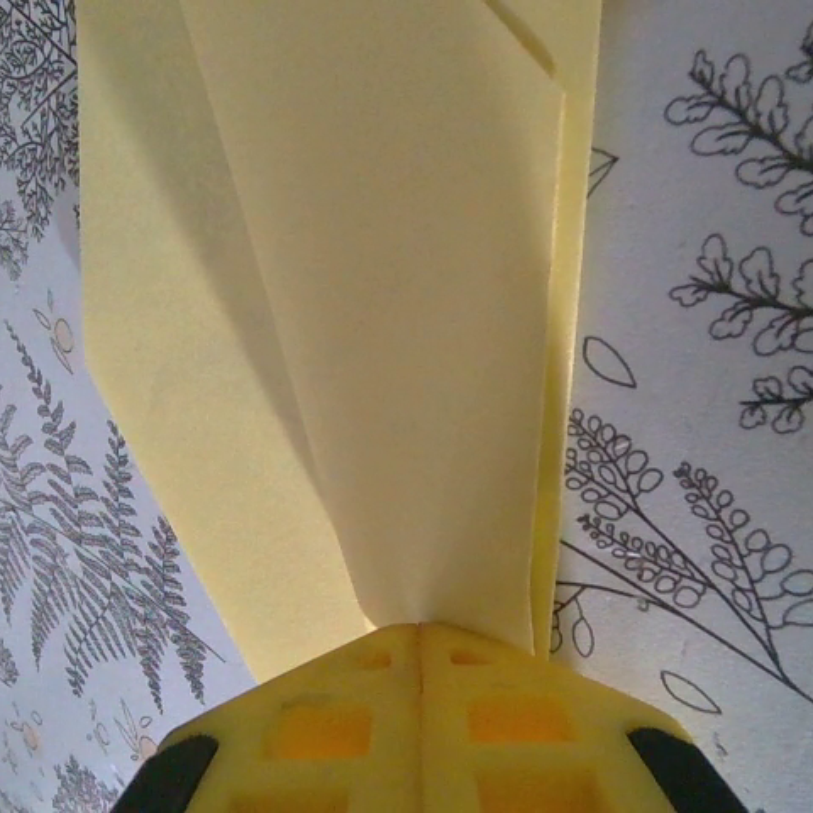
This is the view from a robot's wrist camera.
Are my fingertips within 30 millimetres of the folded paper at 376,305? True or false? false
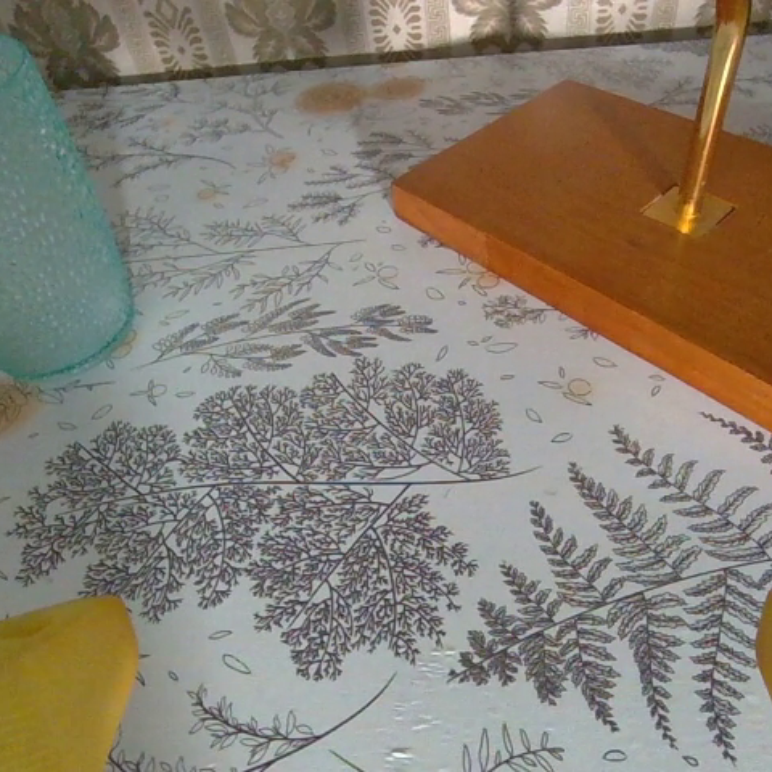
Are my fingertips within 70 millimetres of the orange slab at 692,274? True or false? false
